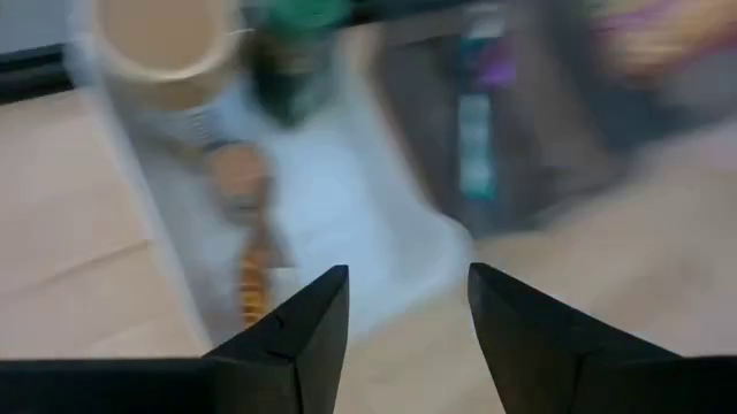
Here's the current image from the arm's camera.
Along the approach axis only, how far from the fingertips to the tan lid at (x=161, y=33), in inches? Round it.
about 3 in
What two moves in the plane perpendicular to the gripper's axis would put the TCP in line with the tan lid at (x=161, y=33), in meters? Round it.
left 0.09 m, up 0.07 m
